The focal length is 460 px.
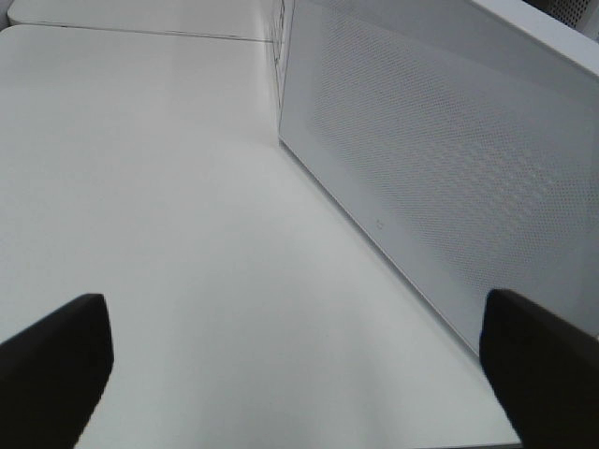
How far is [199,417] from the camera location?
0.336 metres

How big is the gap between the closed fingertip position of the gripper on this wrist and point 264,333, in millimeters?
277

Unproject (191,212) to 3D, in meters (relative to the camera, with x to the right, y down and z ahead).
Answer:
(-0.107, 0.009, 0.463)

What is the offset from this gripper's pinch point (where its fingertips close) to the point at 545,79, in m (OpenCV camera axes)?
(0.136, -0.100, 0.136)

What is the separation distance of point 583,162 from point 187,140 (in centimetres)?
40.2

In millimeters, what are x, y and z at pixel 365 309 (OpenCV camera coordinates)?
(61, 94, 413)

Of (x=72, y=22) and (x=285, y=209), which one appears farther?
(x=72, y=22)

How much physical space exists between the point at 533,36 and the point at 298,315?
0.271 m

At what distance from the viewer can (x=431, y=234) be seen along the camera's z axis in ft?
1.250

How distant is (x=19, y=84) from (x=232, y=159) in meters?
0.284

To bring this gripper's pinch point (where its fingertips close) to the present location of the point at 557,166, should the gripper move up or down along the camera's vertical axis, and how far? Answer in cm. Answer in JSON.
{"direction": "up", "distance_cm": 5.4}

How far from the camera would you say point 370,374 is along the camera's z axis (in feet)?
1.226

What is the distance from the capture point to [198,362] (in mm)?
363

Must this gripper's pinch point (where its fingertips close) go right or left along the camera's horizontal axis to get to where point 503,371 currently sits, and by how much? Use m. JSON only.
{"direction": "right", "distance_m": 0.049}

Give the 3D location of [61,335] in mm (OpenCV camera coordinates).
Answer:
(-49, 27, 96)

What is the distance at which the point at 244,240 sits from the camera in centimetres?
44.8

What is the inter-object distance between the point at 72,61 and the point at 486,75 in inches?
21.11

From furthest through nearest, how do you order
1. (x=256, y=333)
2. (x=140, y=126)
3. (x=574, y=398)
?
1. (x=140, y=126)
2. (x=256, y=333)
3. (x=574, y=398)

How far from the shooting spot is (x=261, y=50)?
2.259 ft

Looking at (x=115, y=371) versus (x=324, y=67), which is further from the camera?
(x=324, y=67)

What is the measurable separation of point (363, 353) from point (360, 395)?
0.035 metres

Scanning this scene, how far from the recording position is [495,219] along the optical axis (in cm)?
32.0

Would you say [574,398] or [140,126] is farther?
[140,126]

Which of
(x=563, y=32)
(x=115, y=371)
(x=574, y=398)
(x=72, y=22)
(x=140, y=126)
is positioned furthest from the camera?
(x=72, y=22)

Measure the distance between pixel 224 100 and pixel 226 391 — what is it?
370mm

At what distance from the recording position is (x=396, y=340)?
397 millimetres

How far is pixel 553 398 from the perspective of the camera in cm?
9.3
